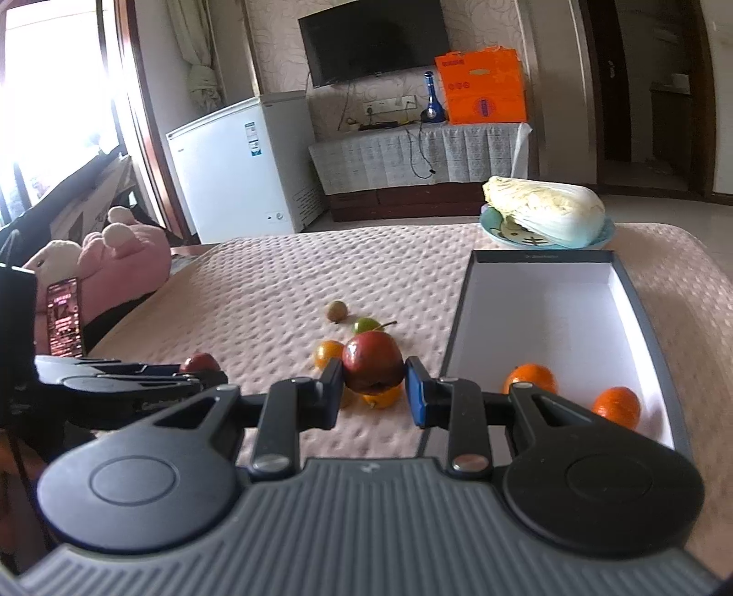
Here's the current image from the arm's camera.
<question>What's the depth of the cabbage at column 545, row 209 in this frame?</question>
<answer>40.1 centimetres</answer>
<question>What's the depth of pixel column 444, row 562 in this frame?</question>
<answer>3.4 centimetres</answer>
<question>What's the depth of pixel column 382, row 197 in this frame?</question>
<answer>189.1 centimetres</answer>
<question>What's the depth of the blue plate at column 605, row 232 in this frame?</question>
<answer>38.2 centimetres</answer>
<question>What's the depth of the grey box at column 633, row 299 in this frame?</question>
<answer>24.9 centimetres</answer>
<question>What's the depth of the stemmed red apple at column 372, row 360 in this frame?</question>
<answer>13.4 centimetres</answer>
